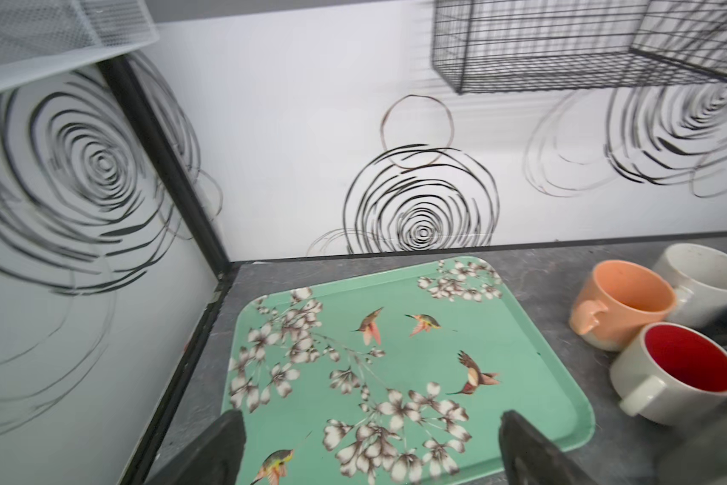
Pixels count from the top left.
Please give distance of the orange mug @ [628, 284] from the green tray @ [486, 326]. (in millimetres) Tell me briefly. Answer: roughly 200 millimetres
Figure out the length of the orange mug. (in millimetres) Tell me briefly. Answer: Somewhere around 120 millimetres.
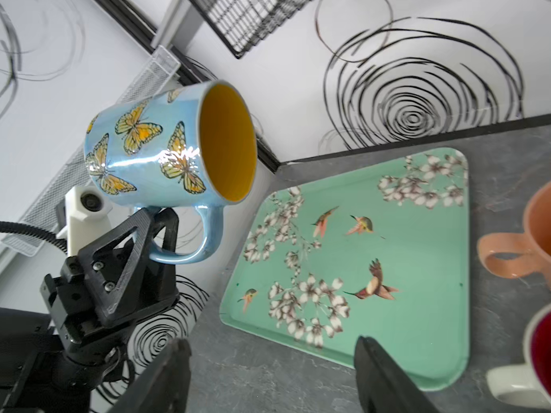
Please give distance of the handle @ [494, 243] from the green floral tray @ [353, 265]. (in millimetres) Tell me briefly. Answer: roughly 206 millimetres
